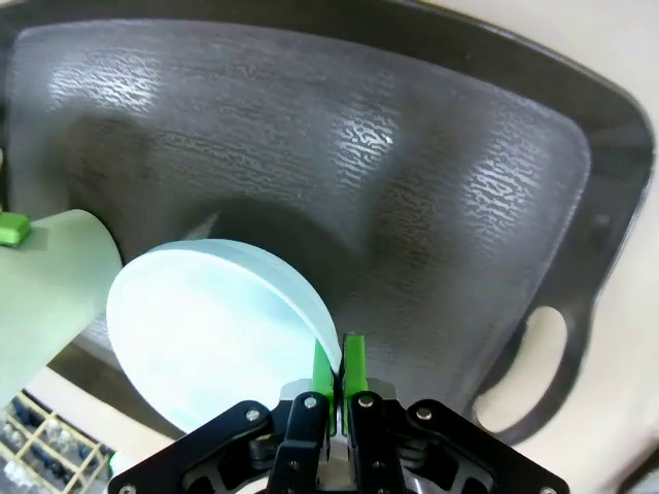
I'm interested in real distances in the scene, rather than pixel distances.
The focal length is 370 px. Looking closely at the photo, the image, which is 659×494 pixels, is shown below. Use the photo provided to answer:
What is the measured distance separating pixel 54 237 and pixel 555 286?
0.819 ft

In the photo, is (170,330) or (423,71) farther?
(170,330)

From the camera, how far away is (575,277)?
143 millimetres

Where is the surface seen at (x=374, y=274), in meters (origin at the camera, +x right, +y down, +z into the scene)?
(0.020, 0.009, 0.175)

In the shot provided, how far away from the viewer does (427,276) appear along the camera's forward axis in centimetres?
17.0

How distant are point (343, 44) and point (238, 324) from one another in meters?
0.130

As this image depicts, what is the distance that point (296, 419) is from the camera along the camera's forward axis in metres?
0.097

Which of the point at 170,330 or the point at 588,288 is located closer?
the point at 588,288

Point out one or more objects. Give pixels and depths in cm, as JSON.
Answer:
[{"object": "light blue bowl", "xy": [217, 329], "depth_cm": 16.7}]

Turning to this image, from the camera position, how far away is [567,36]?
0.115 meters

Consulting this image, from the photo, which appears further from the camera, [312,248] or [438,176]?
[312,248]

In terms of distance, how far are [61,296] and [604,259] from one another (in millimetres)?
250

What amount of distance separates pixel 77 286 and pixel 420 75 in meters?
0.192

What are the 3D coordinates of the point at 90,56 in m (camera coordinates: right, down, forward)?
(-0.132, -0.108, 0.153)

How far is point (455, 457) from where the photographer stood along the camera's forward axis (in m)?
0.086

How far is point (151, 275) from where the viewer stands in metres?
0.145

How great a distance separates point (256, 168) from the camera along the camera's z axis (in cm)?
16.3

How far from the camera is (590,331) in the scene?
137 millimetres
